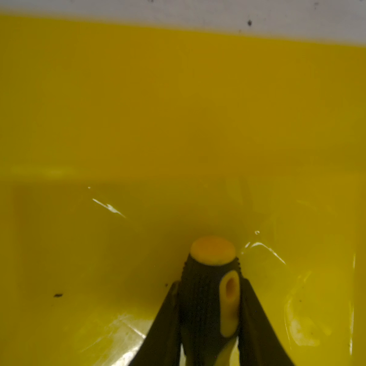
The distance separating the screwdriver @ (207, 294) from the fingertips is 2.2 centimetres.
